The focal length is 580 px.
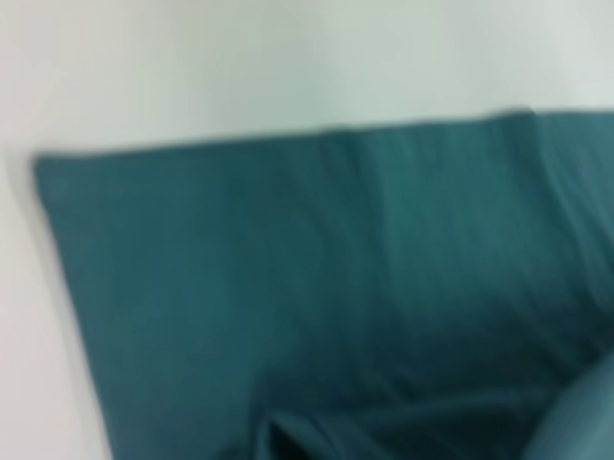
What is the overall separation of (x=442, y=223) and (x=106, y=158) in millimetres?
209

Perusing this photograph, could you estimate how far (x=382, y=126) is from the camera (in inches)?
14.70

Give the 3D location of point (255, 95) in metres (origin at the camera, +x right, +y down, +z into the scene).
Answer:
(-0.025, -0.078, 0.327)

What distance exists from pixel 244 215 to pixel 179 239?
3.7 centimetres

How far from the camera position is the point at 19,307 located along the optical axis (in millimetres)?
239

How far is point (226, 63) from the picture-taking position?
0.322 m

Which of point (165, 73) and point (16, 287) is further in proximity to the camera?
point (165, 73)

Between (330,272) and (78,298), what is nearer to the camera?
(78,298)

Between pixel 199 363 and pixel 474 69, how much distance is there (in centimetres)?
31.2

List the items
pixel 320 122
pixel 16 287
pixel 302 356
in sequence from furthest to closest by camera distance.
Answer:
pixel 320 122
pixel 302 356
pixel 16 287

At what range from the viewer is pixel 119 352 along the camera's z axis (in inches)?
9.81

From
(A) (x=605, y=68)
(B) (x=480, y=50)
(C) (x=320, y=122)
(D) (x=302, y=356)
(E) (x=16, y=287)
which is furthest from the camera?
(A) (x=605, y=68)

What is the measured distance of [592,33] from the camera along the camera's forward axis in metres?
0.561

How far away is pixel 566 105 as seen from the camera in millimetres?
501

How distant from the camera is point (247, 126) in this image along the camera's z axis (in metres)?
0.318

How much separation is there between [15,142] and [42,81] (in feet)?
0.105

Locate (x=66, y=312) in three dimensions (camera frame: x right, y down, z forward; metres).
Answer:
(-0.098, 0.033, 0.246)

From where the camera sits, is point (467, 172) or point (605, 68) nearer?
point (467, 172)

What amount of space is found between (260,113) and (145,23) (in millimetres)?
74

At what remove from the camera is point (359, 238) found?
333 mm

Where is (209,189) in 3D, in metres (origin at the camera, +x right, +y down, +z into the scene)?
(-0.045, -0.022, 0.291)

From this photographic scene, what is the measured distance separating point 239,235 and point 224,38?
4.50 inches

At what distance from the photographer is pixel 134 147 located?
0.279 metres
